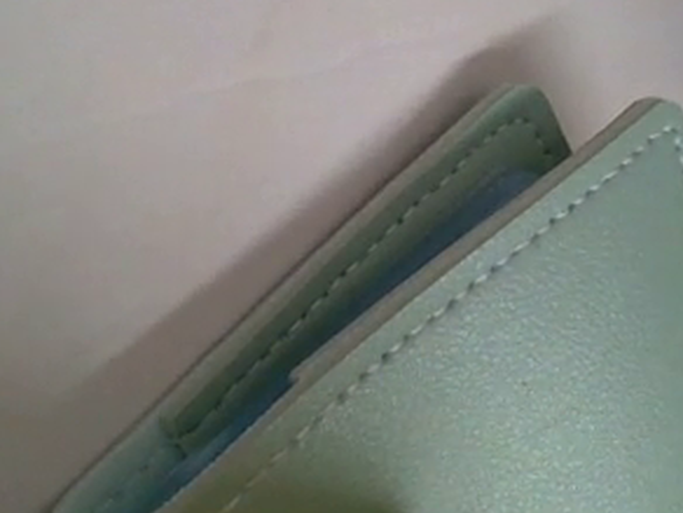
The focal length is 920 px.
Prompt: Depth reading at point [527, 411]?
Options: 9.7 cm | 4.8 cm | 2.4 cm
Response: 9.7 cm

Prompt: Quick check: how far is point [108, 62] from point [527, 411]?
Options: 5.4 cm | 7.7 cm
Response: 5.4 cm

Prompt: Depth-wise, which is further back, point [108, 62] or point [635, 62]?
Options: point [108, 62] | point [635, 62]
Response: point [635, 62]

